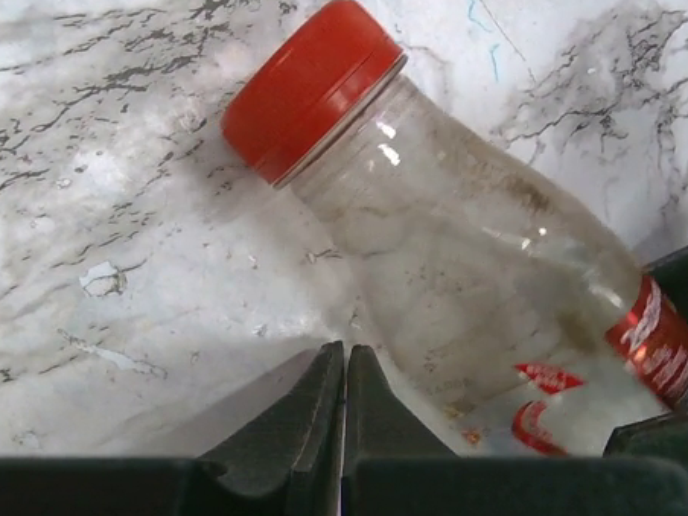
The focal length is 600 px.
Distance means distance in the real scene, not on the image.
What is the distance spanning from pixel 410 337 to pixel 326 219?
0.113 ft

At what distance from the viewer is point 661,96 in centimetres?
21.8

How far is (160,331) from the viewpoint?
0.134 m

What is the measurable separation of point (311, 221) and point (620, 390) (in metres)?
0.082

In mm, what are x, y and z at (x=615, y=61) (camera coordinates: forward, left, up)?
(207, -96, 69)

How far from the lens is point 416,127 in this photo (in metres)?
0.125

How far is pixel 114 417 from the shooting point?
0.422 feet

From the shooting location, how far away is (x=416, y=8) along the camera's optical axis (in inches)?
6.64

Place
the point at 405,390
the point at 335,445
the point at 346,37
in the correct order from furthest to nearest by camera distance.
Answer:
the point at 405,390
the point at 346,37
the point at 335,445

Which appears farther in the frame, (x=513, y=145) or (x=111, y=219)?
(x=513, y=145)

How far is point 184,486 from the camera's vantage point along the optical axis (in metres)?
0.037

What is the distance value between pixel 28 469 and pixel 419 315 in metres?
0.109

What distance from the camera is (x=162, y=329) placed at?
134mm

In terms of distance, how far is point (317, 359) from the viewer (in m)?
0.131

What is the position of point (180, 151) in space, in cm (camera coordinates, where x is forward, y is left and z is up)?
(13.8, 3.7, 2.4)

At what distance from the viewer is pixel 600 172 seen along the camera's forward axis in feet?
0.662

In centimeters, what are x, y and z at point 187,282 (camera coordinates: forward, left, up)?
(13.7, 3.5, -0.6)

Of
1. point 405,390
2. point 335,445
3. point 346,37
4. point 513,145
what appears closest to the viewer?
point 335,445

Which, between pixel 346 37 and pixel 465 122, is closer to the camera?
pixel 346 37

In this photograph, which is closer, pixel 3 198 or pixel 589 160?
pixel 3 198

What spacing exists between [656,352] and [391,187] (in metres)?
0.065

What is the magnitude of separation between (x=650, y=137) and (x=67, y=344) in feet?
0.663

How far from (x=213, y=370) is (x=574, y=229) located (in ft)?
0.283
